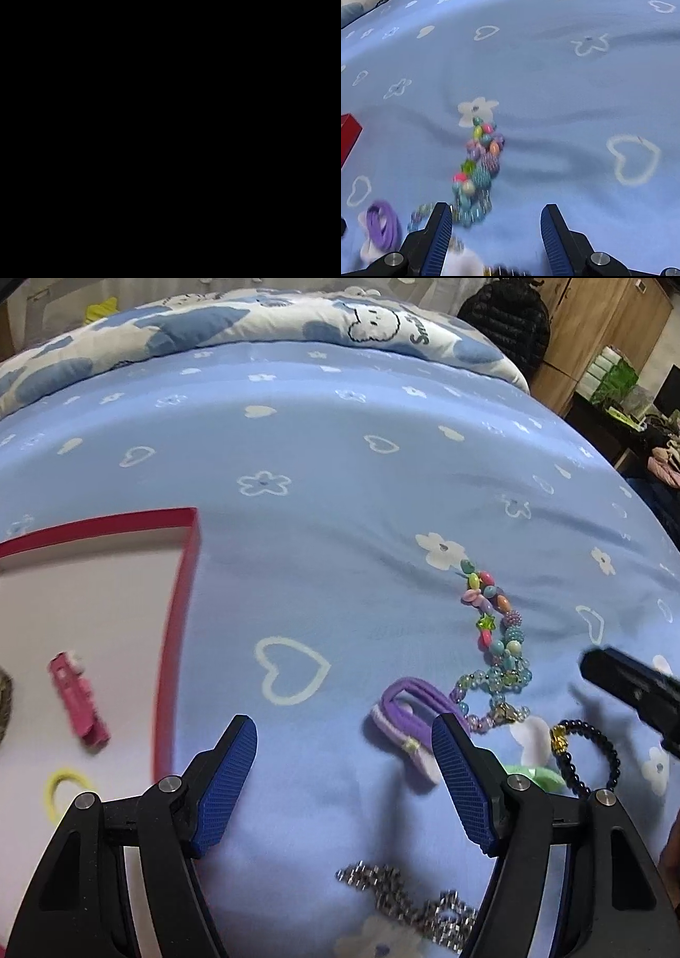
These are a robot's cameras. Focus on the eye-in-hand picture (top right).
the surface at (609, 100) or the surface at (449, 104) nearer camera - The surface at (609, 100).
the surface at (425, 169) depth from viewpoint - 21.7 centimetres.
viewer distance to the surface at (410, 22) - 48.5 centimetres.
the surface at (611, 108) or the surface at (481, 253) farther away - The surface at (611, 108).
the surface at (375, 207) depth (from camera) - 18.9 centimetres.
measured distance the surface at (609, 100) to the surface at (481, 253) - 15.0 centimetres.
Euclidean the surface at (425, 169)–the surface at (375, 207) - 5.6 centimetres.
